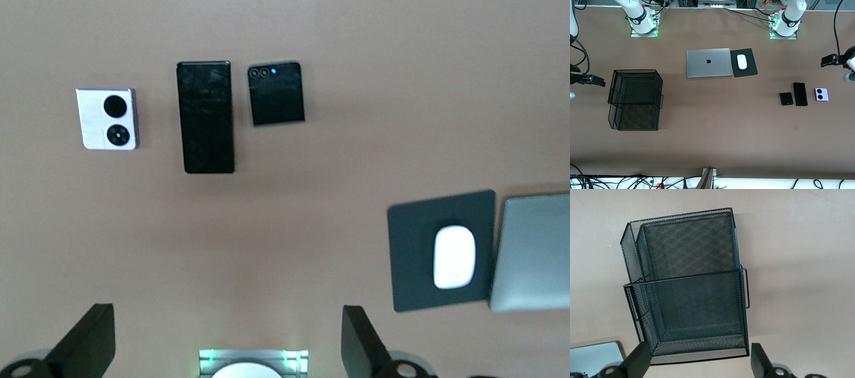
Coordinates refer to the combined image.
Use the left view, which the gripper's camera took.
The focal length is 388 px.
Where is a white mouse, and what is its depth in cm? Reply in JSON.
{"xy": [455, 256], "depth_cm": 59.5}
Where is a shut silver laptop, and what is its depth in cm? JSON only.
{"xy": [532, 248], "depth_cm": 59.9}
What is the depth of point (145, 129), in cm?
54.5
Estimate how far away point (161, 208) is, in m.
0.588
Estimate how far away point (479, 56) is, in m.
0.504
